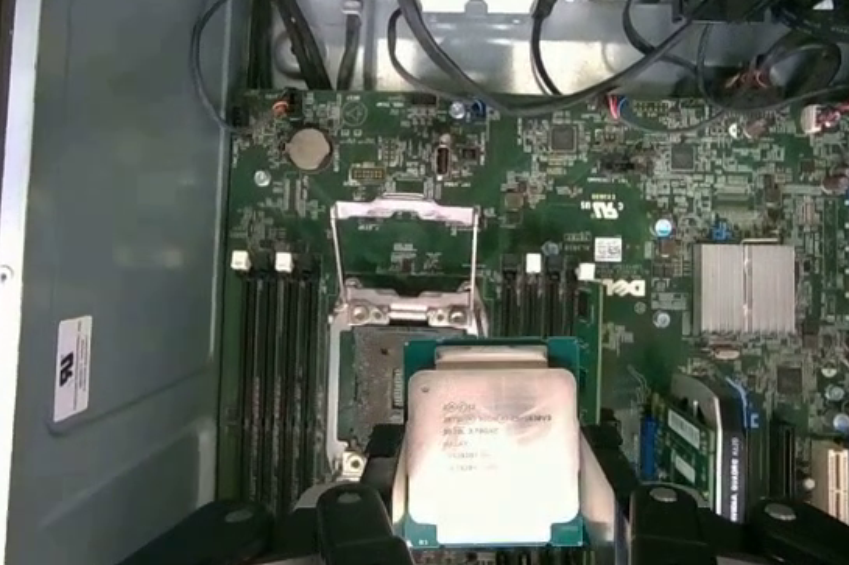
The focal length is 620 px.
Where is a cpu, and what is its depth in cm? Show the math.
Location: (493, 452)
Edges: (493, 344), (493, 545)
Apparent size = 545 − 344 = 201 px
Real size ≈ 4.9 cm
Depth = focal length × real size ÷ apparent size = 620 × 4.9 ÷ 201 = 15.1 cm
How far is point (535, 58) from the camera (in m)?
0.306
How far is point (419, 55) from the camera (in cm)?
31.8
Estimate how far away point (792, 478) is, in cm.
28.1
